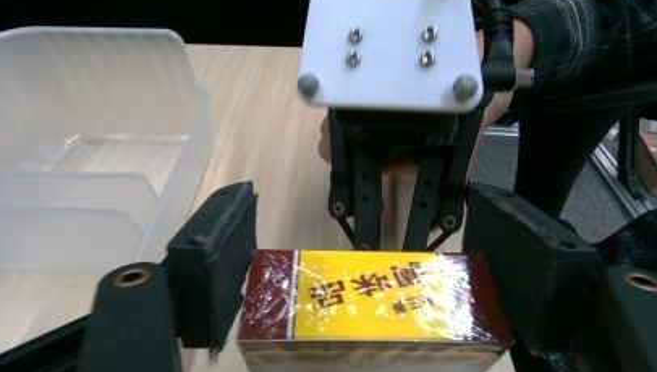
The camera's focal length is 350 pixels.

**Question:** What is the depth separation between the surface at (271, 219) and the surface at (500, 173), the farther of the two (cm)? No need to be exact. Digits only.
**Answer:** 83

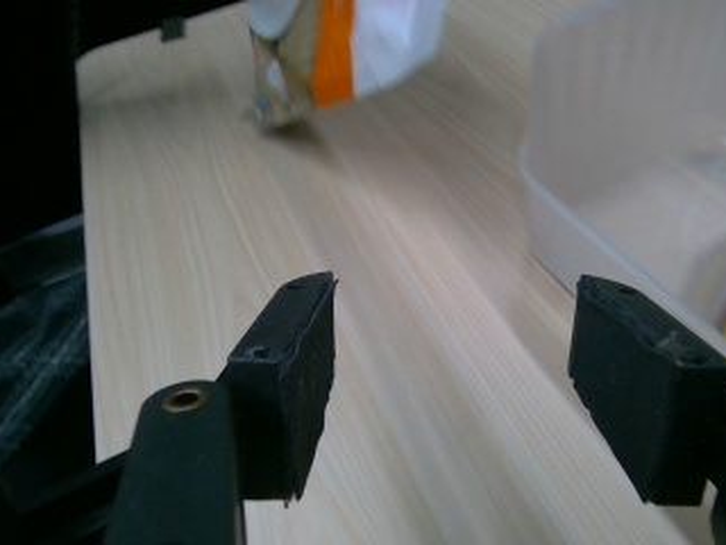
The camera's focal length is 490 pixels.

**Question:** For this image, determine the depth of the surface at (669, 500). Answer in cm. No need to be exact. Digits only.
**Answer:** 7

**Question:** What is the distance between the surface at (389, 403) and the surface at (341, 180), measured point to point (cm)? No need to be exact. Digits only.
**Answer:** 14

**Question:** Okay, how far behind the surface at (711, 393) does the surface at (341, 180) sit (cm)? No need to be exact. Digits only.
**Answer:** 22

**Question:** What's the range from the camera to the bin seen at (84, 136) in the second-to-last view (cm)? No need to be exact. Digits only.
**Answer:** 30

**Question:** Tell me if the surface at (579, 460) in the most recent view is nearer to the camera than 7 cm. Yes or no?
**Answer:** no

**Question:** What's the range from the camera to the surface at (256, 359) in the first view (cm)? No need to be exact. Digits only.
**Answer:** 7

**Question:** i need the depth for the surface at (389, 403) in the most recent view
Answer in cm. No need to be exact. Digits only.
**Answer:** 19

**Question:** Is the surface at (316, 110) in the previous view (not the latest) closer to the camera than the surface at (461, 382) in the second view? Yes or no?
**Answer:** no

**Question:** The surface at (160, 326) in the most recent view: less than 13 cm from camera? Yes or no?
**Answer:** no

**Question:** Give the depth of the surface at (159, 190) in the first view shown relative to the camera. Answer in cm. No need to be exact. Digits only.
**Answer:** 27

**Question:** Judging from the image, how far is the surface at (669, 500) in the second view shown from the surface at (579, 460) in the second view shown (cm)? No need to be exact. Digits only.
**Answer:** 10

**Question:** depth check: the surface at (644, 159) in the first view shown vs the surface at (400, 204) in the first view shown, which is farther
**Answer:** surface at (644, 159) in the first view shown

